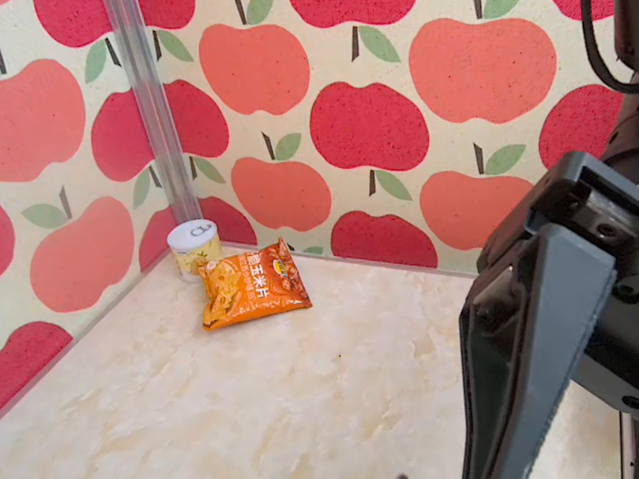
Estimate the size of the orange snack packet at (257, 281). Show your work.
True size ≈ 12.7 cm
Edge pixels: (209, 293), (298, 272)
Apparent size = √((298 - 209)² + (293 - 272)²) = 91 px
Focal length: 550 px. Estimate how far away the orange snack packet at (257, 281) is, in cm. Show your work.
Depth = focal length · true size / apparent size = 550 · 12.7 / 91 = 76.8 cm
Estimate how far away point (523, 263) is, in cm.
16.4
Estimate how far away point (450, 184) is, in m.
0.815
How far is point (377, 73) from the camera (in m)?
0.769
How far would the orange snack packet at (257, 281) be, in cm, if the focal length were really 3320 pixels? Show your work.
Depth = focal length · true size / apparent size = 3320 · 12.7 / 91 = 463.3 cm
